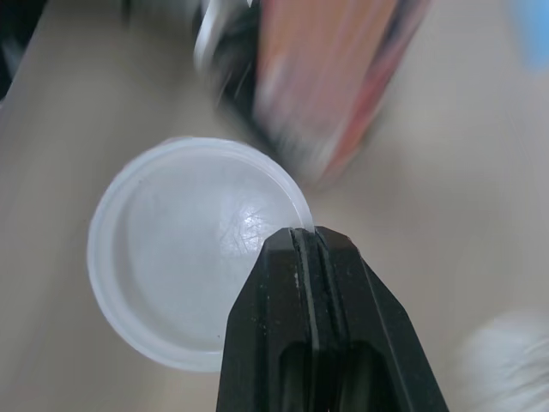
Let me know the depth of the point at column 163, row 252. I need it in metres. Answer in JSON. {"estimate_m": 0.104}
Camera-to-point at column 199, row 181 range? I need it in metres. Answer in JSON. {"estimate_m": 0.105}
Which one is closer to the lens, the point at column 271, row 232 or the point at column 265, row 256, in this image? Answer in JSON. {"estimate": "point at column 265, row 256"}
how far between the point at column 152, row 233 and the point at column 163, row 252
I need it in metres. Answer in JSON. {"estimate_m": 0.007}
Along the viewing direction, how far away is the point at column 165, row 345? I need it in metres. Answer in JSON. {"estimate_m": 0.097}
